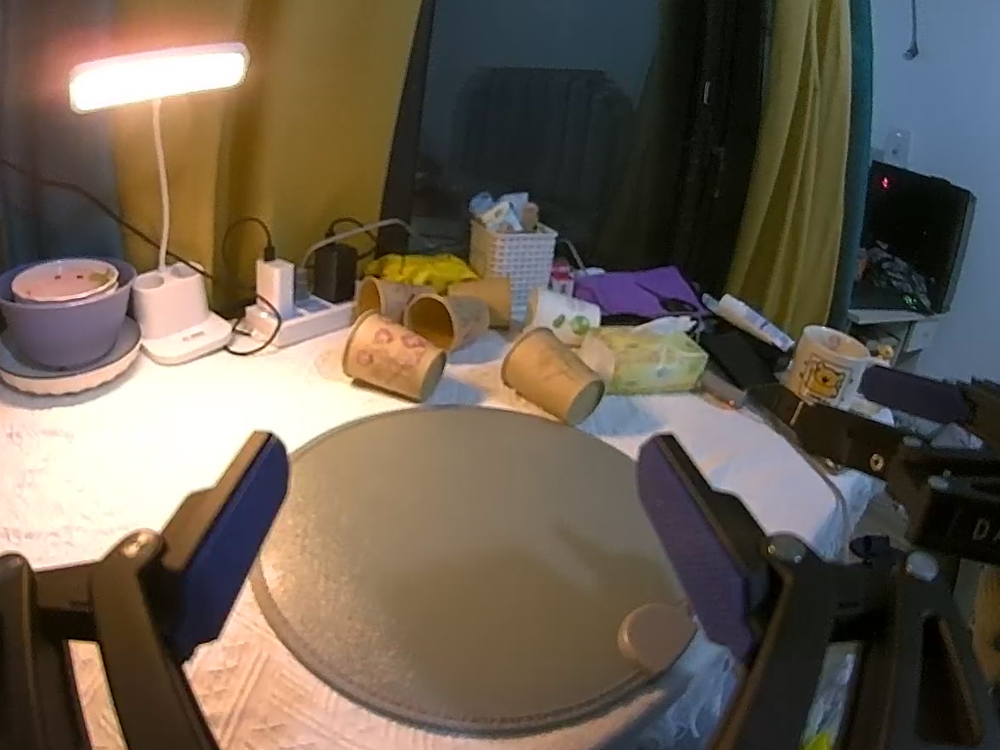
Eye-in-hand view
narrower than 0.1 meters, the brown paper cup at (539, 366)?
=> Yes.
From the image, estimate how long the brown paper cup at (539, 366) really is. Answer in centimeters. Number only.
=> 9.9
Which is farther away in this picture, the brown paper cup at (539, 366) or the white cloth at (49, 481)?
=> brown paper cup
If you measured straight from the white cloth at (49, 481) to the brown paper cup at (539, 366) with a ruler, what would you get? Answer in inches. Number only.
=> 17.1
